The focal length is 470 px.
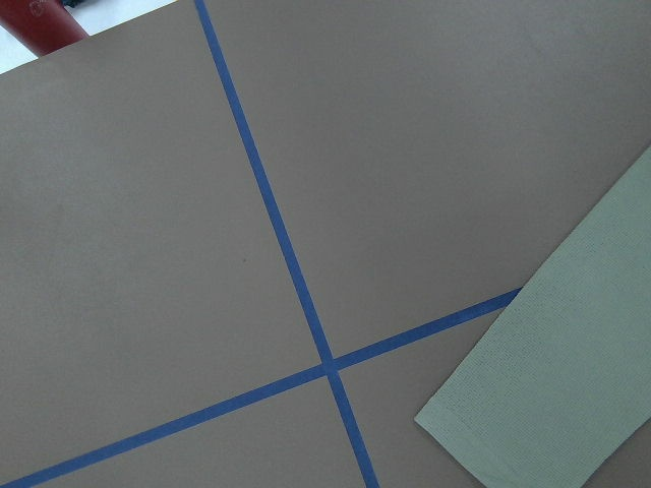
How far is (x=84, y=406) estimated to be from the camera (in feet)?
1.34

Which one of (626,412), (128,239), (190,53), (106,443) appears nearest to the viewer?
(626,412)

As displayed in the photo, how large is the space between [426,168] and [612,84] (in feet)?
0.60

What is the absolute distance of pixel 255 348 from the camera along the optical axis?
404 mm

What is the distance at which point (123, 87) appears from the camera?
47.0cm

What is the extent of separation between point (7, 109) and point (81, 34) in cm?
14.3

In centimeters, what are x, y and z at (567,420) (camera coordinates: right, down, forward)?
(18.8, 13.6, 36.8)

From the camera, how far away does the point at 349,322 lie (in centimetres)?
40.1

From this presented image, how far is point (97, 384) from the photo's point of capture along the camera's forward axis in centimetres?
41.2

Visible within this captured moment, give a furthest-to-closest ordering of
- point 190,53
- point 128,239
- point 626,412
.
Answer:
point 190,53, point 128,239, point 626,412

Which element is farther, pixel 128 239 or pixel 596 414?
pixel 128 239

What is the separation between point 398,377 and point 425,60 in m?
0.29

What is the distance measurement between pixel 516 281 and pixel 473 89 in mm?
178

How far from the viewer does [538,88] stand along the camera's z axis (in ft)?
1.40

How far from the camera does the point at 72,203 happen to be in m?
0.45

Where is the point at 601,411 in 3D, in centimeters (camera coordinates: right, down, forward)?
(21.4, 12.8, 36.7)

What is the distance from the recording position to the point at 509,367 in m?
0.38

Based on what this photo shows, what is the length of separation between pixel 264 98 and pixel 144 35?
14.8 cm

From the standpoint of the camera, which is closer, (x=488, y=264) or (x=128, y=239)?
(x=488, y=264)

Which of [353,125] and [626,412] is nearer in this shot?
[626,412]

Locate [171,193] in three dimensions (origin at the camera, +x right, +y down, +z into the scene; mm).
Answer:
(-144, -50, 441)

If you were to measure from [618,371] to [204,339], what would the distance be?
1.110ft

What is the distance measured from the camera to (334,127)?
439mm
